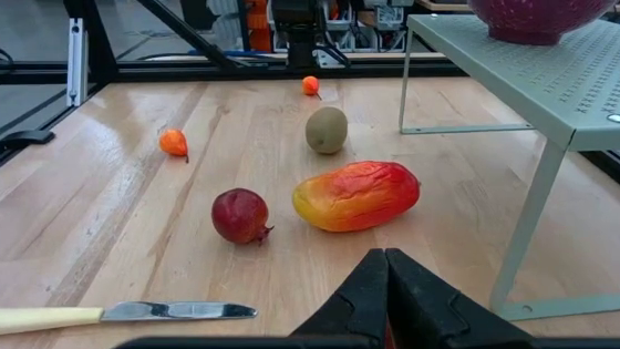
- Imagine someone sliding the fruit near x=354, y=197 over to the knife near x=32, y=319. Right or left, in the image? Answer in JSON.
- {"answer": "left"}
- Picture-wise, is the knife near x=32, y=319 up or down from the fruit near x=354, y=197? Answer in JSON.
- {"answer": "down"}
